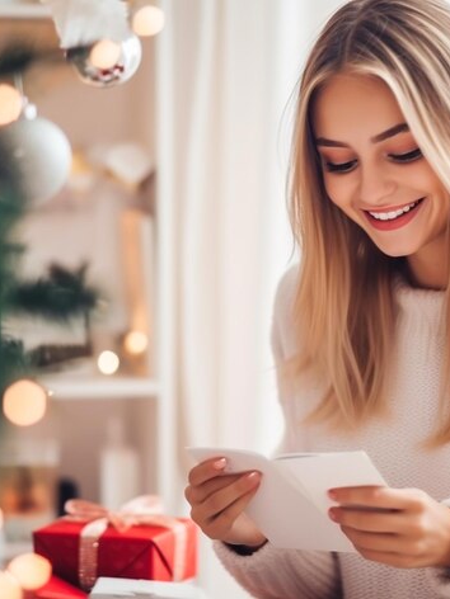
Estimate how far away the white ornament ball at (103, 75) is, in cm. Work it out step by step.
Opposite edges: (66, 59), (141, 44)
True size ≈ 8.2 cm
Size in the image = √((141 − 66)² + (59 − 44)²) = 76 px
Focal length ≈ 990 px
Distance from the camera = focal length × true size ÷ size in the image = 990 × 8.2 ÷ 76 = 106.8 cm
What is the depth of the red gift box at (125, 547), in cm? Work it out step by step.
Opposite edges: (33, 551), (197, 543)
True size ≈ 21.0 cm
Size in the image = √((197 − 33)² + (551 − 543)²) = 164 px
Distance from the camera = focal length × true size ÷ size in the image = 990 × 21.0 ÷ 164 = 126.8 cm
